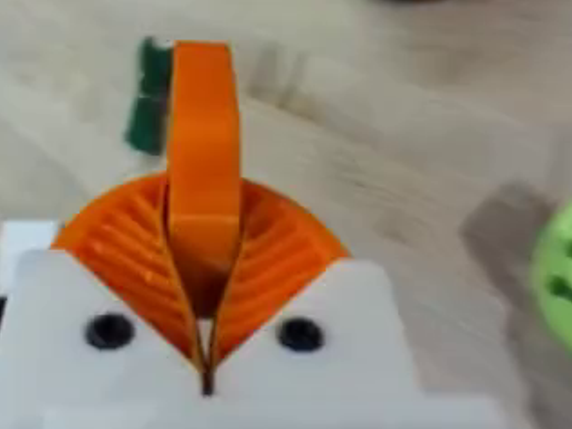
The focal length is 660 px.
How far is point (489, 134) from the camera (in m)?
0.371
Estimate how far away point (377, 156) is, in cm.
41.7
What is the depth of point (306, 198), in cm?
44.5
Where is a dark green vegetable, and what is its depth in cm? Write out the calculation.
Position in the image: (151, 95)
Edge pixels: (143, 150), (155, 42)
Apparent size = sqrt((155 - 143)^2 + (150 - 42)^2) = 109 px
Physical size: about 9.1 cm
Distance from the camera = focal length * physical size / apparent size = 660 * 9.1 / 109 = 55.1 cm
